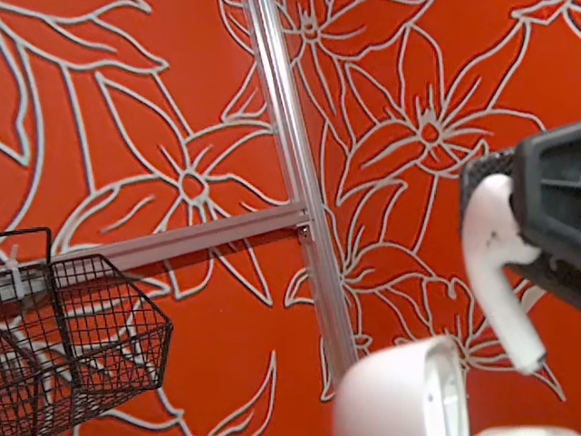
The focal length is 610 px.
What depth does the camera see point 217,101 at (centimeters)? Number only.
94.7
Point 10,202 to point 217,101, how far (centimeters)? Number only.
29.3
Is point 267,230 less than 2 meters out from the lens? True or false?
True
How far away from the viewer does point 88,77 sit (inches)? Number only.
32.5
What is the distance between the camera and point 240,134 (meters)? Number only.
0.967
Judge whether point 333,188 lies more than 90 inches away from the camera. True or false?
False
